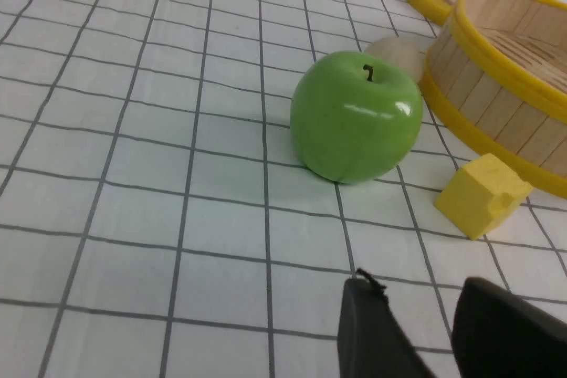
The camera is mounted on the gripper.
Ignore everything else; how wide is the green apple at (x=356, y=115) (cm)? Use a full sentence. The real-world width of the green apple at (x=356, y=115) is close to 7.7 centimeters.
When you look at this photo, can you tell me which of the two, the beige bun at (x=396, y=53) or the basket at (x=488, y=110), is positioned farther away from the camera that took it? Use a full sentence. Ranking the beige bun at (x=396, y=53) and the basket at (x=488, y=110) by depth, the farther comes out as the beige bun.
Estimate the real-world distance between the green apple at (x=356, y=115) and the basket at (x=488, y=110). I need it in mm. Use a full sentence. Taking depth into account, the green apple at (x=356, y=115) and the basket at (x=488, y=110) are 147 millimeters apart.
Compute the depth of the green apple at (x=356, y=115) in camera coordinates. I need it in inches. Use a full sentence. From the lens, the green apple at (x=356, y=115) is about 10.3 inches away.
